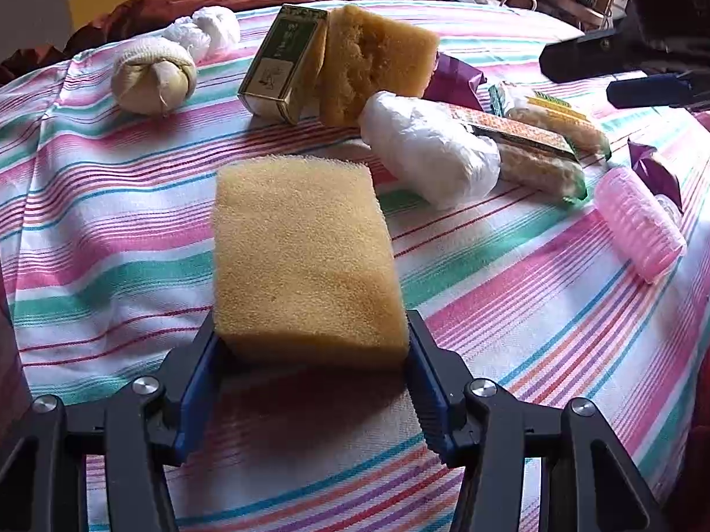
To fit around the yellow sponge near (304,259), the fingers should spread 2.1in.
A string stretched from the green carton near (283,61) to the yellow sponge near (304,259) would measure 5.2in.
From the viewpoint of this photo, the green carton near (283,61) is 7.3in away.
